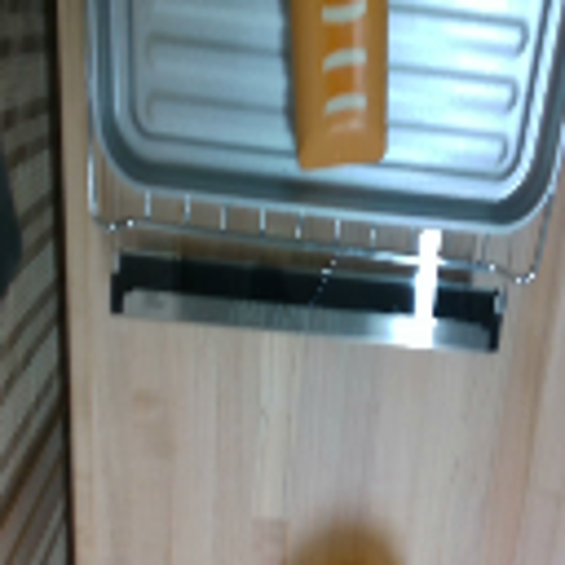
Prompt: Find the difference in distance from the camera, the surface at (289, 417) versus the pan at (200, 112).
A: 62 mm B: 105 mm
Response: B

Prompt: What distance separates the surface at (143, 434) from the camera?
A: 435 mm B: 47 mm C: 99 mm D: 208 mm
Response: A

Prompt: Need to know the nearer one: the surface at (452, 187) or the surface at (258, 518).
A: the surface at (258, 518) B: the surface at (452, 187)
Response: B

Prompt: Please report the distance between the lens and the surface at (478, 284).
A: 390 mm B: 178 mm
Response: A

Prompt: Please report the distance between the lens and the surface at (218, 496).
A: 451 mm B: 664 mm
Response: A

